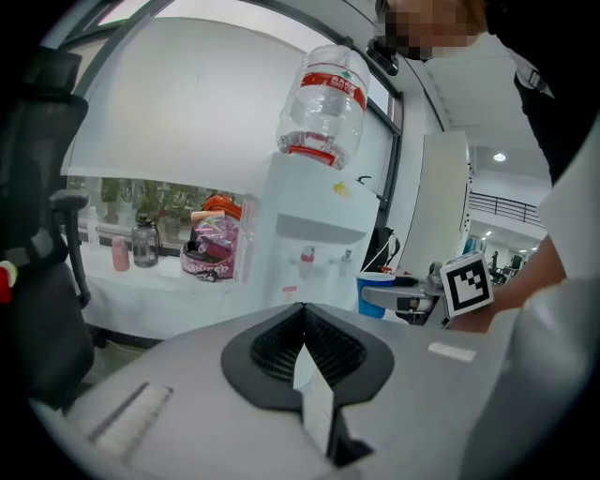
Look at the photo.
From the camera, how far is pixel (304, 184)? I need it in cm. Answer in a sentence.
The z-distance from the camera to pixel (304, 184) is 21.6 cm.
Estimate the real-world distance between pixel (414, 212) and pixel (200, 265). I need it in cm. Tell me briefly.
Straight-line distance, pixel (414, 212) to pixel (200, 265): 152.5 cm.
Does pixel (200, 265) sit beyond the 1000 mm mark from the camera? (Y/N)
N
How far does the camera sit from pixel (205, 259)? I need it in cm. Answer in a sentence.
The distance between the lens and pixel (205, 259) is 46.3 cm.
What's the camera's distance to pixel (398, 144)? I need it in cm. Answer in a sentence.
Along the camera's viewing axis, pixel (398, 144) is 113.9 cm out.
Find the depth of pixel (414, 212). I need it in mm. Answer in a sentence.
In camera coordinates, pixel (414, 212) has a depth of 1040 mm.
